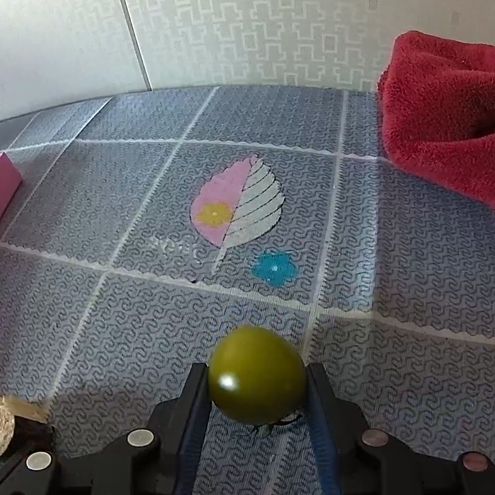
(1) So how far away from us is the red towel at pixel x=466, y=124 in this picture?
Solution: 13.8 cm
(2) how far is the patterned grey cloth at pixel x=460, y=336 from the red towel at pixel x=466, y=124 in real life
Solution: 10.6 cm
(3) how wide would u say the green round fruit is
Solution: 3.1 cm
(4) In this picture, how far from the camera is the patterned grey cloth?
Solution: 12.8 cm
